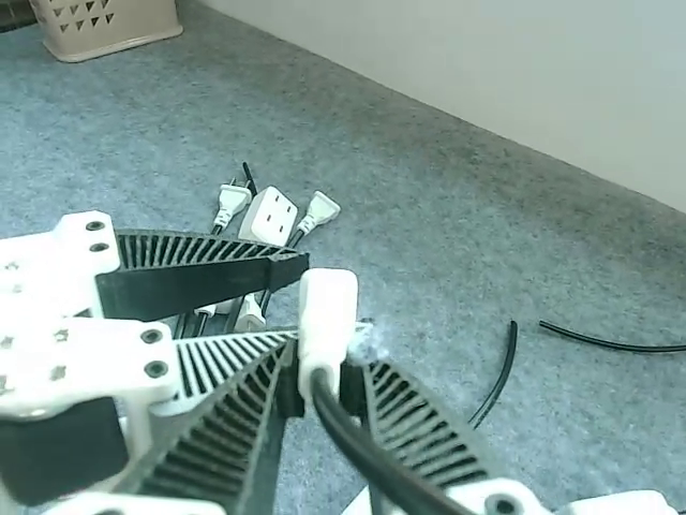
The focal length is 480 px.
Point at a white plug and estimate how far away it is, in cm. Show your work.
Location: (327, 311)
Edges: (300, 335), (353, 337)
Size in the image = sqrt((353 - 300)**2 + (337 - 335)**2) = 53 px
Actual size ~ 1.3 cm
Distance = focal length * actual size / size in the image = 480 * 1.3 / 53 = 11.8 cm
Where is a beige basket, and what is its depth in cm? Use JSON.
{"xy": [108, 21], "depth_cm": 48.3}
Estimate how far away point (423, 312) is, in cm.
31.0
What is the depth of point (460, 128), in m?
0.461
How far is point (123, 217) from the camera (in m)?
0.338
